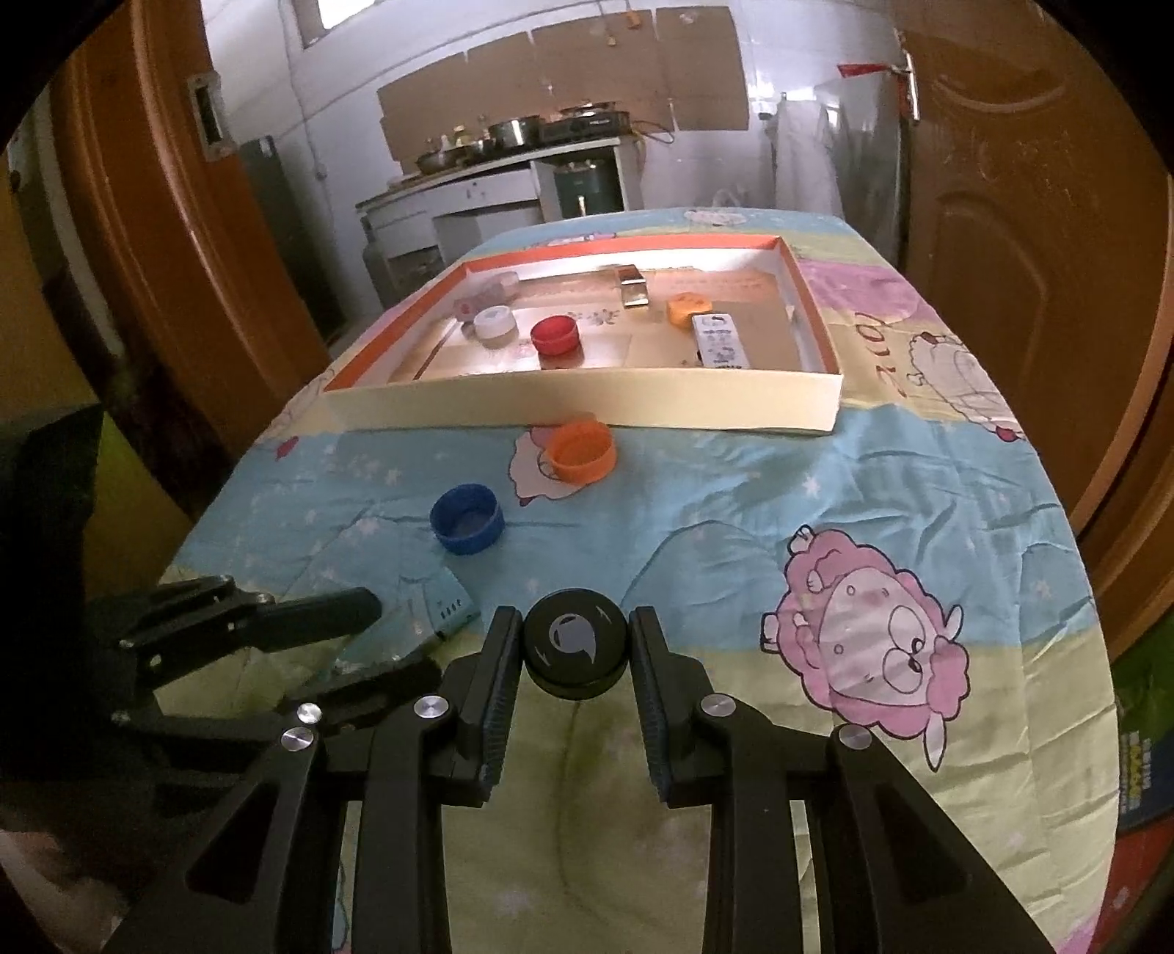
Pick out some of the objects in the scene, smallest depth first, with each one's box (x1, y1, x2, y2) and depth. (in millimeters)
- small metal object: [837, 724, 872, 751]; 62 mm
- small metal object: [280, 726, 315, 752]; 63 mm
- small metal object: [700, 693, 736, 718]; 77 mm
- small metal object: [413, 694, 449, 719]; 77 mm
- blue bottle cap: [430, 484, 504, 556]; 192 mm
- orange bottle cap: [546, 420, 617, 485]; 200 mm
- red bottle cap: [531, 315, 580, 357]; 270 mm
- small metal object: [617, 265, 649, 308]; 284 mm
- white bottle cap: [474, 305, 517, 341]; 300 mm
- metal cooking pot: [488, 115, 541, 151]; 1328 mm

